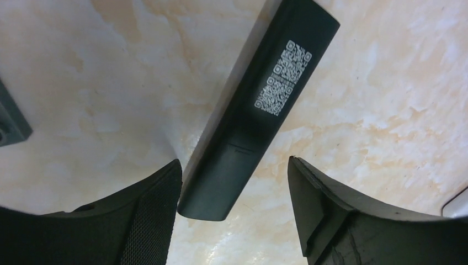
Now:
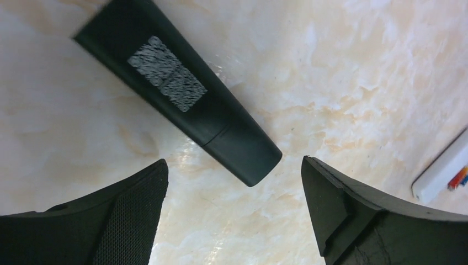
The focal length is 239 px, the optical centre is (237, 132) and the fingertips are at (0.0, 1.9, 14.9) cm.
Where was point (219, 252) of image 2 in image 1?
[250, 256]
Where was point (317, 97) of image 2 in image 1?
[366, 115]
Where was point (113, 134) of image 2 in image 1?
[175, 139]
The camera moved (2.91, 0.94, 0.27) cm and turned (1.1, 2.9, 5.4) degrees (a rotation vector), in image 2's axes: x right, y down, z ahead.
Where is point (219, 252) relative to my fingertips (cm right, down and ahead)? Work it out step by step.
Same point in image 1: (250, 256)
Lens distortion: small
Without the rotation = (250, 256) rotated by (-1.1, -2.9, -5.4) degrees = (250, 260)
Shift in x = 250 - 219 = 31 px
Pixels from centre = 250 - 237 = 13 px
Depth = (focal length × move right - pixels from centre × move ahead) / shift = (239 × 2.91 - 13 × 0.27) / 31 = (695.49 - 3.51) / 31 = 691.98 / 31 = 22.3 cm
Right of the camera = (x - centre x) × depth / focal length = (219 - 237) × 22.3 / 239 = -1.7 cm
Down from the camera = (y - centre y) × depth / focal length = (252 - 132) × 22.3 / 239 = 11.2 cm
Offset = (right, down, depth) - fingertips = (-1.7, 11.2, 22.3) - (0.0, 1.9, 14.9) = (-1.7, 9.3, 7.4) cm
Is that point where the fingertips would close? no
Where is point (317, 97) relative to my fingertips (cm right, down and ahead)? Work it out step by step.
Same point in image 1: (366, 115)
Lens distortion: small
Without the rotation = (366, 115) rotated by (-1.1, -2.9, -5.4) degrees = (349, 109)
Shift in x = 349 - 317 = 32 px
Pixels from centre = 349 - 237 = 112 px
Depth = (focal length × move right - pixels from centre × move ahead) / shift = (239 × 2.91 - 112 × 0.27) / 32 = (695.49 - 30.24) / 32 = 665.25 / 32 = 20.8 cm
Right of the camera = (x - centre x) × depth / focal length = (317 - 237) × 20.8 / 239 = 7.0 cm
Down from the camera = (y - centre y) × depth / focal length = (97 - 132) × 20.8 / 239 = -3.0 cm
Offset = (right, down, depth) - fingertips = (7.0, -3.0, 20.8) - (0.0, 1.9, 14.9) = (7.0, -4.9, 5.9) cm
Is that point where the fingertips would close? no
